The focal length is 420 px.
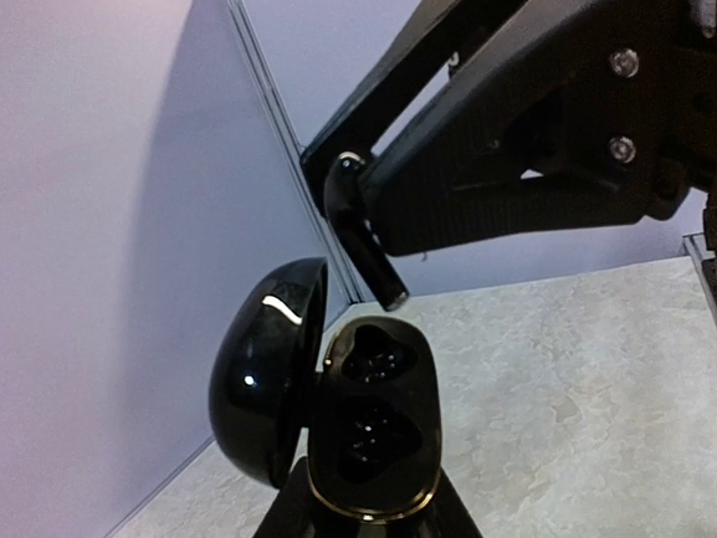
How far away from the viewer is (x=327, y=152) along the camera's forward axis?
0.273ft

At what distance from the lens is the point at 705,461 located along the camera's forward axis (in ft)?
0.840

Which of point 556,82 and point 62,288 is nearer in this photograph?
point 556,82

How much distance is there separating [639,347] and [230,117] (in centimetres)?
82.0

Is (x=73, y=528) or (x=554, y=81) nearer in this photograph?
(x=554, y=81)

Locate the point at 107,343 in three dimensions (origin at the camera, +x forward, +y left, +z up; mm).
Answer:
(550, 374, -113)

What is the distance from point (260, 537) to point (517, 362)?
523 millimetres

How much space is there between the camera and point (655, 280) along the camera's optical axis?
537mm

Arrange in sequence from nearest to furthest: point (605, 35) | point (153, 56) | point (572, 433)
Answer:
1. point (605, 35)
2. point (572, 433)
3. point (153, 56)

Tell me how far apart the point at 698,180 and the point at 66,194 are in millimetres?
690

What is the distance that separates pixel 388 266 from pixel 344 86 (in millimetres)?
811

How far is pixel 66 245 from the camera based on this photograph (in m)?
0.517

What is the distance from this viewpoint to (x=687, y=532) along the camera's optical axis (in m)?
0.212

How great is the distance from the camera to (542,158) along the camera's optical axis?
8.9 cm

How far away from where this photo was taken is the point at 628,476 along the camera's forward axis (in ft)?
0.958

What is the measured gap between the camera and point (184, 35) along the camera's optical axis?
0.719m

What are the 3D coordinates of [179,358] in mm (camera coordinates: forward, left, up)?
(648, 295, -148)

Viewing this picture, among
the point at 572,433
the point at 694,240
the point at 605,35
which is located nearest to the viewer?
the point at 605,35

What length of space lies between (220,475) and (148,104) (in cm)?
61.9

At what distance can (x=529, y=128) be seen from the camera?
3.39 inches

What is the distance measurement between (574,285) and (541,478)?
39.0 cm

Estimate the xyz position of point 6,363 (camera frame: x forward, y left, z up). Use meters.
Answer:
(0.422, 0.470, -0.129)

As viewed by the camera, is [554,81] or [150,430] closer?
[554,81]
